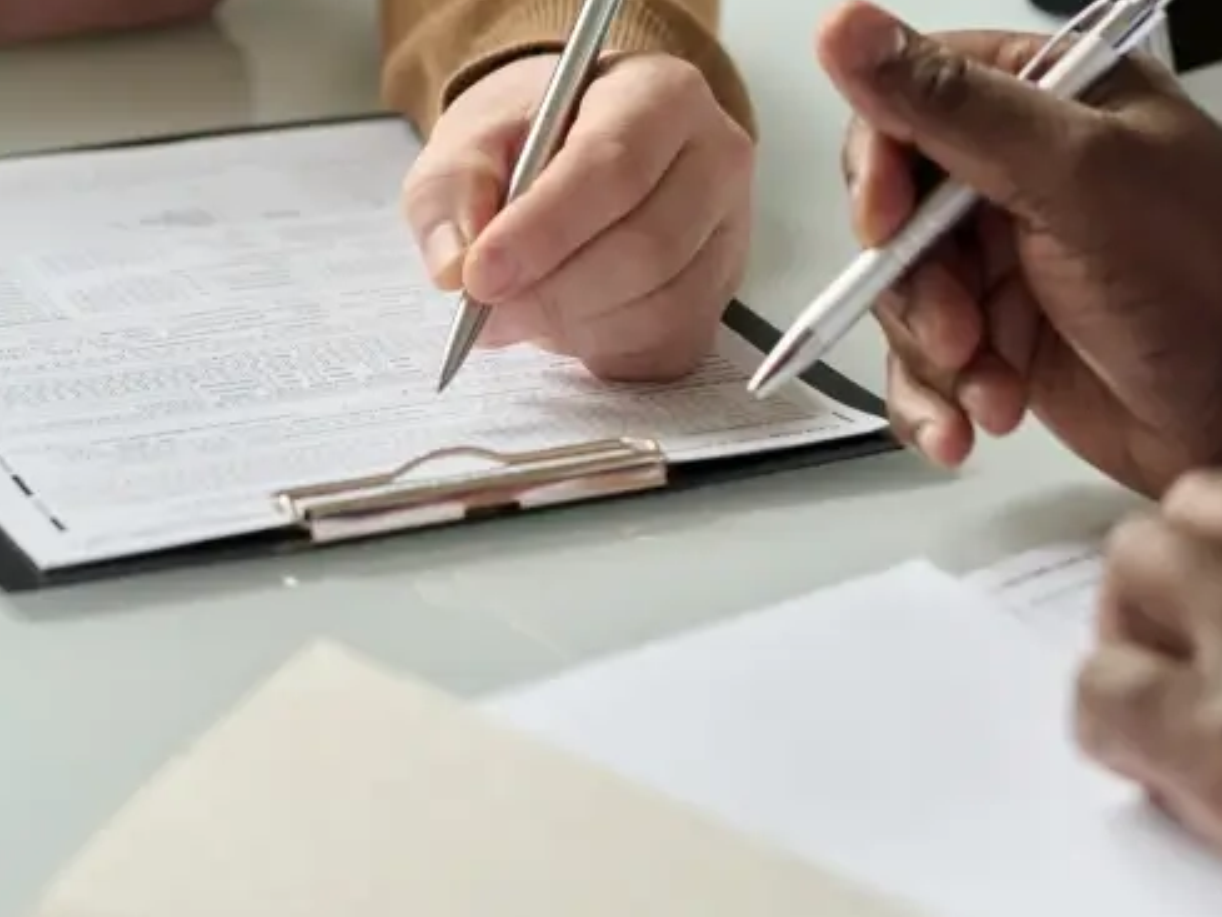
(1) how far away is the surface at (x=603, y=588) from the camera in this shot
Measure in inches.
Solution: Approx. 45.4 in.
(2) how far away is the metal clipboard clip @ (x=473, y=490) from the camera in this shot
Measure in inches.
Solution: Approx. 46.7 in.
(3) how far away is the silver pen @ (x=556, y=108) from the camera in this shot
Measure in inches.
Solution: Approx. 50.8 in.
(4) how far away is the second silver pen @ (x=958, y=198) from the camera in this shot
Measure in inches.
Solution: Approx. 46.2 in.
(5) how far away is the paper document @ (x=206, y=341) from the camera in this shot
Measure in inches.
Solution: Approx. 50.2 in.
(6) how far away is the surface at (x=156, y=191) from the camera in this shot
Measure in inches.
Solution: Approx. 55.1 in.
